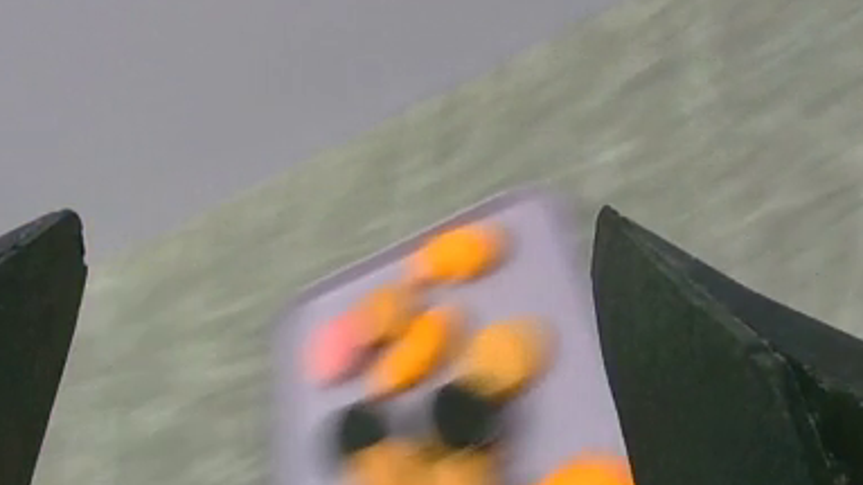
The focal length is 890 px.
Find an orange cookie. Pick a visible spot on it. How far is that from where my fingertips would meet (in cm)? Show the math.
Where the fingertips would meet: at (331, 236), depth ~ 14.9 cm
Orange cookie: at (454, 256), depth ~ 55.2 cm
Ahead = object depth - fingertip depth = 55.2 - 14.9 = 40.3 cm
Right of the fingertips ~ 6.1 cm
Down from the fingertips ~ 6.2 cm
Straight-line distance = sqrt(ahead**2 + right**2 + down**2) = sqrt(40.3**2 + 6.1**2 + 6.2**2) = 41.2 cm
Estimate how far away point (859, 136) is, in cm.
46.5
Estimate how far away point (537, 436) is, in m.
0.457
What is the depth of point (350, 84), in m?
0.724
